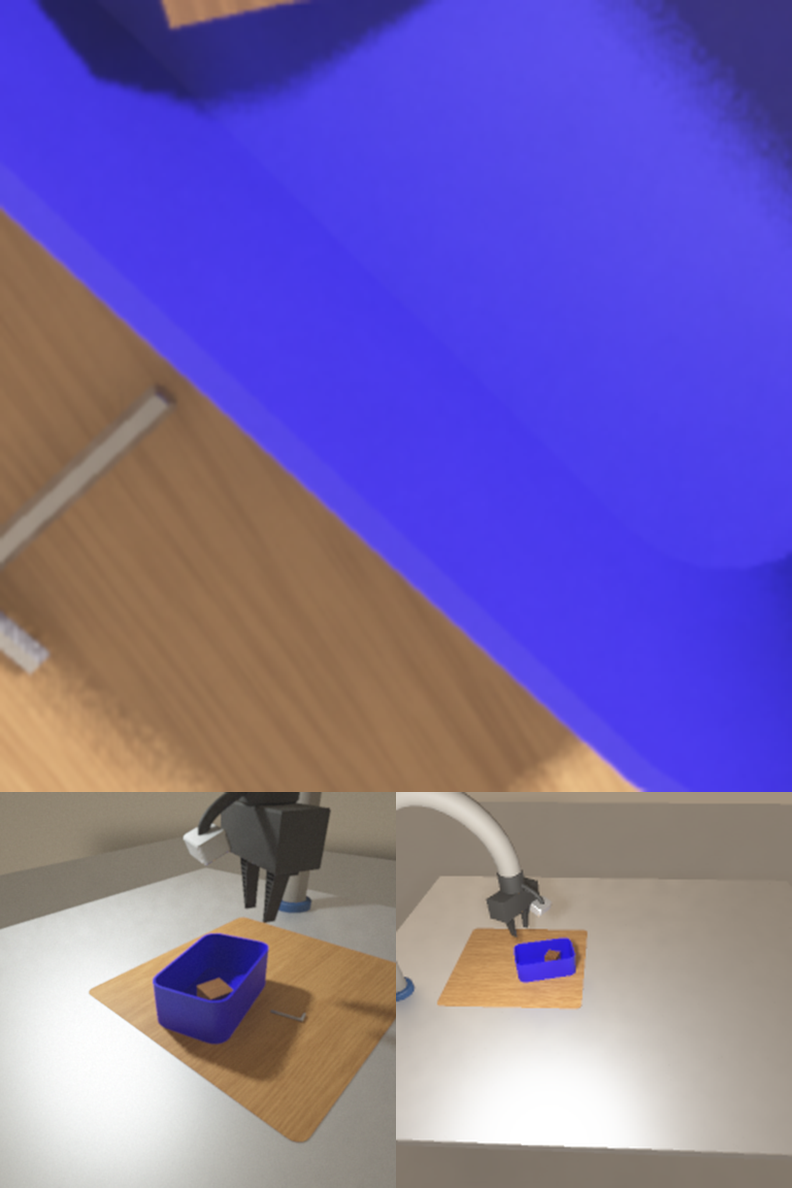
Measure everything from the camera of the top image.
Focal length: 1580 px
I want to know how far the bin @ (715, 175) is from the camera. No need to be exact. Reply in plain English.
Judging by eye, the bin @ (715, 175) is 21 centimetres from the camera.

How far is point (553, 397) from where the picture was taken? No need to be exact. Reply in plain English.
The range from the camera to point (553, 397) is 22 centimetres.

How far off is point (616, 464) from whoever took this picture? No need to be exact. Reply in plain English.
Point (616, 464) sits 22 centimetres from the camera.

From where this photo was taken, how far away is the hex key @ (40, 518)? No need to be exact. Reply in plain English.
From the lens, the hex key @ (40, 518) is about 23 centimetres away.

